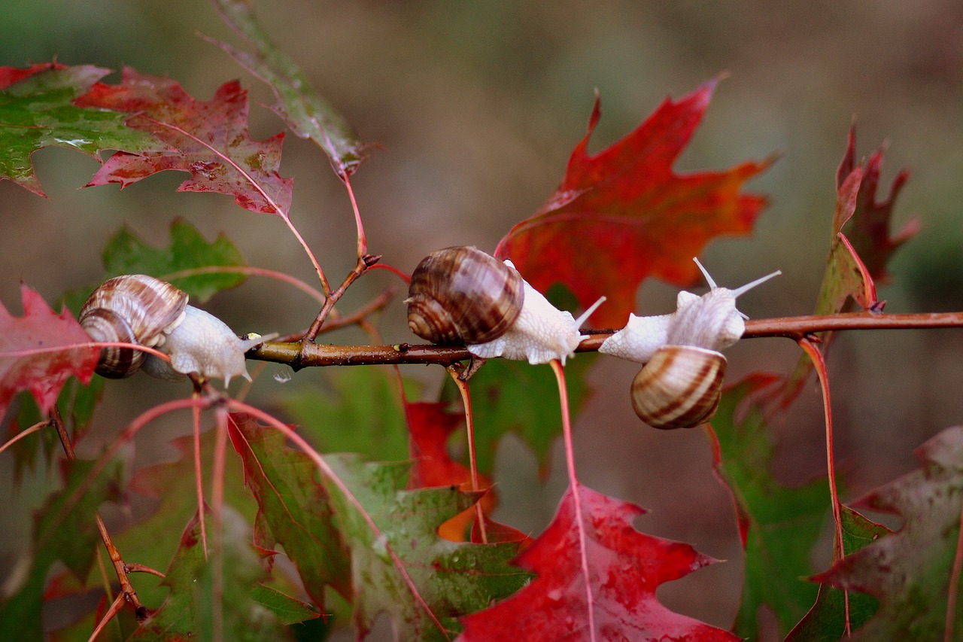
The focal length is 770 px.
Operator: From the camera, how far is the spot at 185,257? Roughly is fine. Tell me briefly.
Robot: The spot at 185,257 sits about 12 in away.
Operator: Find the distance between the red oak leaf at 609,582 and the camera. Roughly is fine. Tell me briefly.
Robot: Around 8 in.
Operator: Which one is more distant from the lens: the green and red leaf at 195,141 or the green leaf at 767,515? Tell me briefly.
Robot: The green leaf is further.
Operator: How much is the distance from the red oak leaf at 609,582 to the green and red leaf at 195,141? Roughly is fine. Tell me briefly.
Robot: It comes to 7 in.
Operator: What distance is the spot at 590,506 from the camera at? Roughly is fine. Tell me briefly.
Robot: 8 in from the camera.
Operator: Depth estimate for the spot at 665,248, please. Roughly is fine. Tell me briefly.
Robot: Somewhere near 12 in.
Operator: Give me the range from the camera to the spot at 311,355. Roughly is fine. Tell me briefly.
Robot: It's roughly 9 in from the lens.
